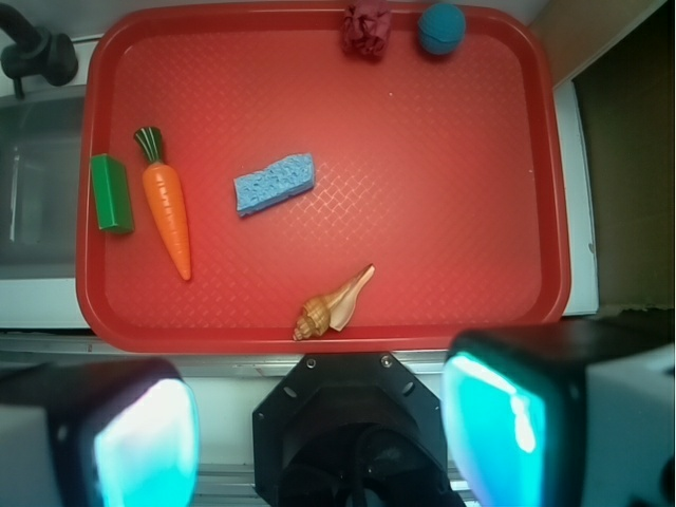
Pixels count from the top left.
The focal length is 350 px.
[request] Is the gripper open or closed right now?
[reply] The gripper is open.
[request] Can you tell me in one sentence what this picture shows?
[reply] A robot gripper's view looks down on a red tray holding a carrot, a green block, a blue sponge-like piece, a seashell, a teal ball and a crumpled dark pink object.
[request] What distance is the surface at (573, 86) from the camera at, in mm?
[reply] around 323 mm
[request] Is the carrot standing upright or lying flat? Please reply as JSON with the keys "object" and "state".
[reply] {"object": "carrot", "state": "lying flat"}
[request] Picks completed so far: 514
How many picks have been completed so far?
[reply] 514 picks
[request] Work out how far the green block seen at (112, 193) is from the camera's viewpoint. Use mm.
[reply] around 275 mm
